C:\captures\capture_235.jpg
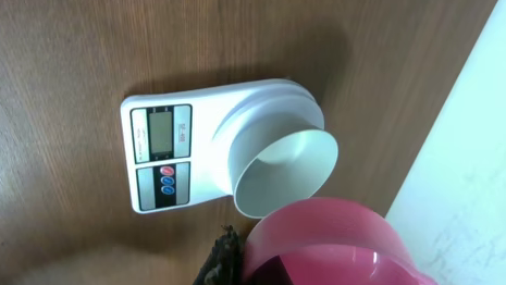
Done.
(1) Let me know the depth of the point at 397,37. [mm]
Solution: approx. 434 mm
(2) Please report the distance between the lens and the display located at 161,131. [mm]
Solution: approx. 335 mm
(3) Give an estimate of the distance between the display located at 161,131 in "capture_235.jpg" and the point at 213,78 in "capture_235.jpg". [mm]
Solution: approx. 72 mm
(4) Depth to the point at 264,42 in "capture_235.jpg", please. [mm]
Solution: approx. 346 mm
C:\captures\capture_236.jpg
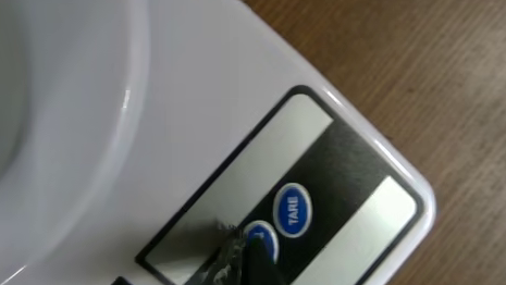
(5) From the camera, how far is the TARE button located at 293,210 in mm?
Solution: approx. 104 mm
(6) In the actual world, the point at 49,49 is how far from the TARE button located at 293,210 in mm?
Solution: approx. 76 mm
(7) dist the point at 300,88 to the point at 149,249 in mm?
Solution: approx. 62 mm
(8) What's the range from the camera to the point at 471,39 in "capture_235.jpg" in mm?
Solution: approx. 515 mm
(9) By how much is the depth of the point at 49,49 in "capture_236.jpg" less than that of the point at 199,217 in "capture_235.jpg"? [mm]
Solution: 397 mm
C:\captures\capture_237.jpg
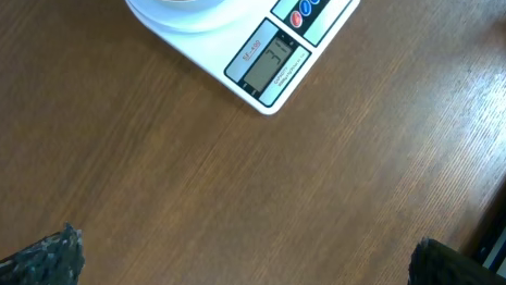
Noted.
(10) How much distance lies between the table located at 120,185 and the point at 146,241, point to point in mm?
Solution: approx. 60 mm
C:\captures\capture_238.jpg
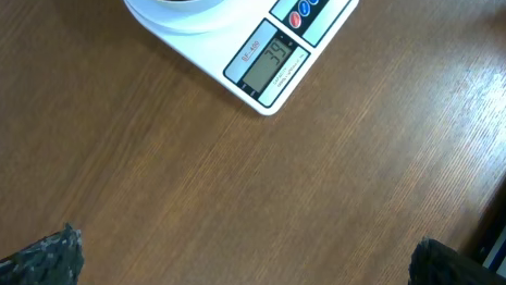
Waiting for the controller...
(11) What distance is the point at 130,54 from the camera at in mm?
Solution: approx. 352 mm
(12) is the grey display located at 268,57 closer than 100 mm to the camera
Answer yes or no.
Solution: no
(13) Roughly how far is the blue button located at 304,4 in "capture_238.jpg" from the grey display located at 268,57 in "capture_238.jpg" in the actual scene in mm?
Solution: approx. 62 mm
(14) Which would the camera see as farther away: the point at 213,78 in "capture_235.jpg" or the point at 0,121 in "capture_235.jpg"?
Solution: the point at 213,78 in "capture_235.jpg"
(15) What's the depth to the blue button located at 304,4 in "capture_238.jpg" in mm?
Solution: approx. 333 mm
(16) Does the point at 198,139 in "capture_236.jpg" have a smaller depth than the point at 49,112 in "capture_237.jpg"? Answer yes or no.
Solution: yes
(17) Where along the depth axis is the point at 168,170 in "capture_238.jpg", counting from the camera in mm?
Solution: approx. 343 mm
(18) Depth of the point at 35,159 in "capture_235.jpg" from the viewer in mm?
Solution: approx. 313 mm
